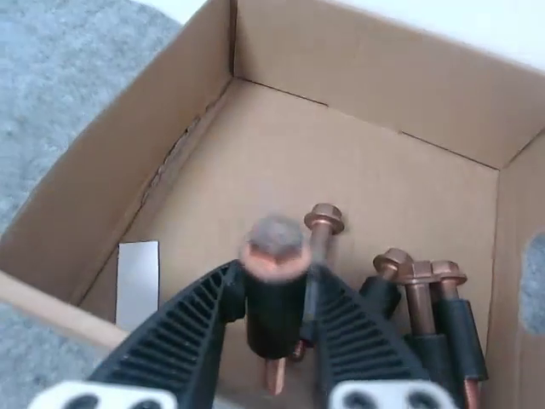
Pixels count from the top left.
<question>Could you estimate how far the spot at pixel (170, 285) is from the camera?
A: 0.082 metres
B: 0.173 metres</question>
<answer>B</answer>
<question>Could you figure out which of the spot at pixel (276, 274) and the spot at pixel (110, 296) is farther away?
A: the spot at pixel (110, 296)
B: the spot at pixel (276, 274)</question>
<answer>A</answer>
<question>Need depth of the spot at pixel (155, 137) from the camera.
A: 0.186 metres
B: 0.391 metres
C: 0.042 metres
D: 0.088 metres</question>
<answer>A</answer>
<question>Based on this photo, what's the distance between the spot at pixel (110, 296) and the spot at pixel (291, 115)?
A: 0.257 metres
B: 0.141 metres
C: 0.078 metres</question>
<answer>B</answer>
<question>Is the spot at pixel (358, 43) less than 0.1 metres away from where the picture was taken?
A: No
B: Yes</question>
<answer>A</answer>
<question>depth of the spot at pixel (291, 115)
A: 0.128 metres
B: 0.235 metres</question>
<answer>B</answer>
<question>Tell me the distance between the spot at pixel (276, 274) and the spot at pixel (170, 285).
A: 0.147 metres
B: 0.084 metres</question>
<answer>B</answer>
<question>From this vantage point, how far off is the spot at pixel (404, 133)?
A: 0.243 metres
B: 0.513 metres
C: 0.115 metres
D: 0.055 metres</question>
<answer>A</answer>
